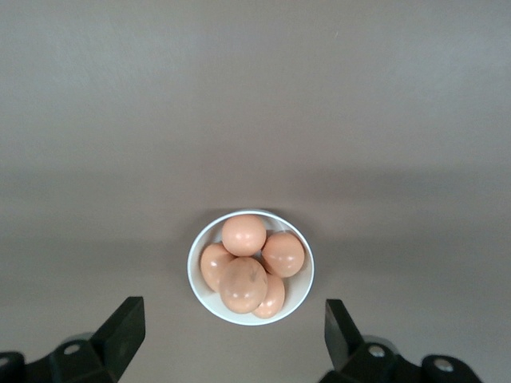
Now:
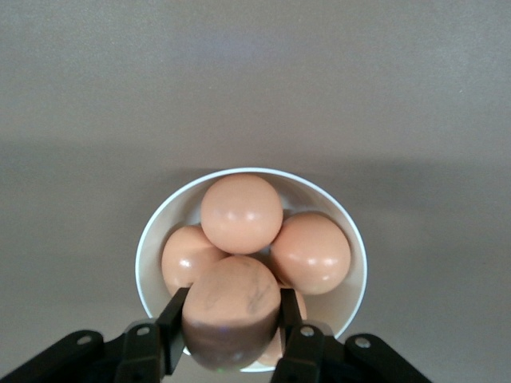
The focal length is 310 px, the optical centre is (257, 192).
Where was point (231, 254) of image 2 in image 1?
[239, 257]
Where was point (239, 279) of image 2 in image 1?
[243, 269]
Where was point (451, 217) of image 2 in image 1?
[372, 228]
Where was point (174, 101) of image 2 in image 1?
[202, 172]
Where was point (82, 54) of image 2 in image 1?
[150, 151]
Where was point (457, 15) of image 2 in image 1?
[357, 117]
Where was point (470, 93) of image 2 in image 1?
[372, 157]
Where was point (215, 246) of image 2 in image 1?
[230, 253]
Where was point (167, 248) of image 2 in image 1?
[203, 256]
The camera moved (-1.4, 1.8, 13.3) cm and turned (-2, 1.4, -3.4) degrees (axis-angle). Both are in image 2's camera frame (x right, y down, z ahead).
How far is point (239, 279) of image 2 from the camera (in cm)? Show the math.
Same point in image 1: (243, 269)
Lens distortion: small
Without the rotation = (243, 269) rotated by (2, -1.4, 3.4) degrees = (231, 257)
Disparity in y = 257 - 279 = -22 px
Pixels from centre = 257 - 192 = 65 px
Depth = (focal length · move down - pixels from centre · move ahead) / disparity = (310 · 1.8 - 65 · 13.3) / (-22) = (558 - 864.5) / (-22) = -306.5 / (-22) = 13.9 cm
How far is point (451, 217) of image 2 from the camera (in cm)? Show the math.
Same point in image 1: (372, 228)
Lens distortion: small
Without the rotation = (372, 228) rotated by (2, -1.4, 3.4) degrees = (361, 223)
Disparity in x = 361 - 451 = -90 px
Pixels from centre = 361 - 257 = 104 px
Depth = (focal length · move right - pixels from centre · move ahead) / disparity = (310 · (-1.4) - 104 · 13.3) / (-90) = (-434 - 1383.2) / (-90) = -1817.2 / (-90) = 20.2 cm
